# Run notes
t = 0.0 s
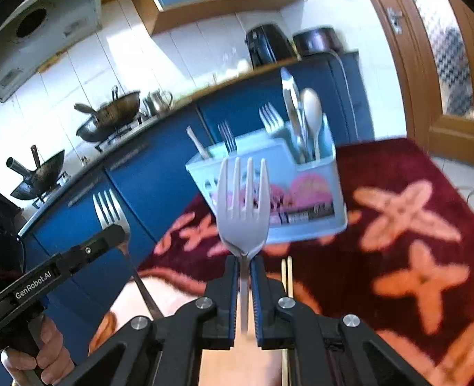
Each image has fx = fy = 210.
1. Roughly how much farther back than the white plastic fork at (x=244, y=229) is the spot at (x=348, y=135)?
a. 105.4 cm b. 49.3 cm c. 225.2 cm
a
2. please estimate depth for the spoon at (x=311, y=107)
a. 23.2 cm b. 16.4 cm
a
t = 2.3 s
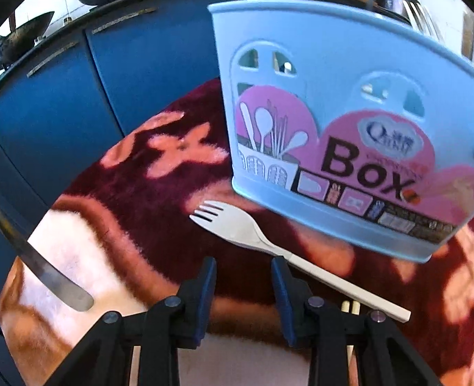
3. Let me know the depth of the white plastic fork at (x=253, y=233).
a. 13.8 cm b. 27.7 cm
a
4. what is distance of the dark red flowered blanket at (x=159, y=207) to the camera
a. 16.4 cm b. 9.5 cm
a
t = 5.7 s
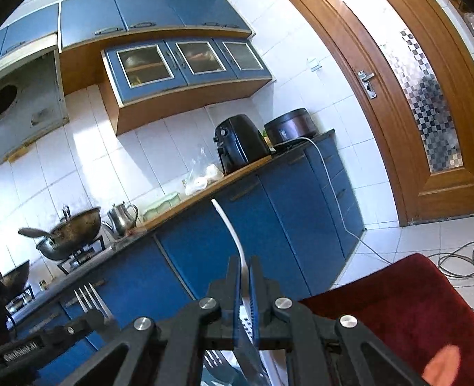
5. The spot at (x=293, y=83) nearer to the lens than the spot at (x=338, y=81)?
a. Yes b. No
b
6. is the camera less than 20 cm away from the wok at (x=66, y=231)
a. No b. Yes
a
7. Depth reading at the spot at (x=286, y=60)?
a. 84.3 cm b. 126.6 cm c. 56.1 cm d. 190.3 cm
b
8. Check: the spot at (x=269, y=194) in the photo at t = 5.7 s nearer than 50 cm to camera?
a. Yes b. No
b
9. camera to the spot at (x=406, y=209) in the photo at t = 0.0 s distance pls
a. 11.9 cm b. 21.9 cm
b
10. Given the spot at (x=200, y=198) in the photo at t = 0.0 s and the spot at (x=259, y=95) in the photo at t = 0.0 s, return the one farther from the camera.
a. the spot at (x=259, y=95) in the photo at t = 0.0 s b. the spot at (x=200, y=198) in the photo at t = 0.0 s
a
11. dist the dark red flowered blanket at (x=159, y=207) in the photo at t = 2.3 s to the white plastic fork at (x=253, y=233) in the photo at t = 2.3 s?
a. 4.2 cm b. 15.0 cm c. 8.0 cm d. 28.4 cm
c
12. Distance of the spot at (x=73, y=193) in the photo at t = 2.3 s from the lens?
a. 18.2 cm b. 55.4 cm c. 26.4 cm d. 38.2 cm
a
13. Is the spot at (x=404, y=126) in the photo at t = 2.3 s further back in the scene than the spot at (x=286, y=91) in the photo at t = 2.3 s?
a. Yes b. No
b
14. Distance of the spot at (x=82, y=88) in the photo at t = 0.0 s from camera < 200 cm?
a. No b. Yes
b
